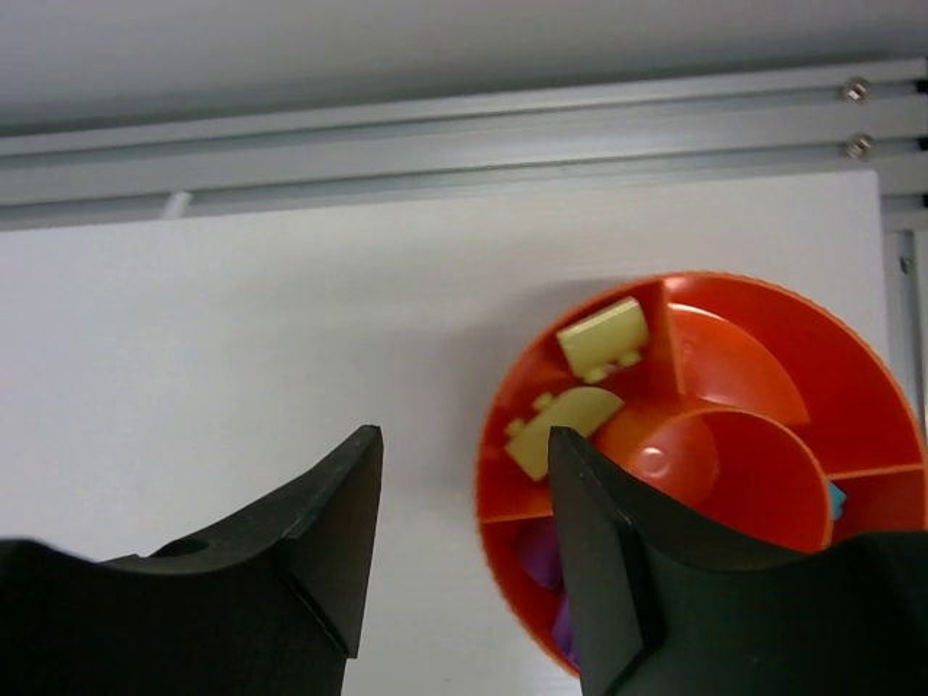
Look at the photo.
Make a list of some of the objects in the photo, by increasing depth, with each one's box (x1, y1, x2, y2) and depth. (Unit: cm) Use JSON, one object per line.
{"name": "yellow plastic block", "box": [557, 299, 650, 383], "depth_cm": 21.1}
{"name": "yellow plastic block", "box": [505, 386, 624, 481], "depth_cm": 22.0}

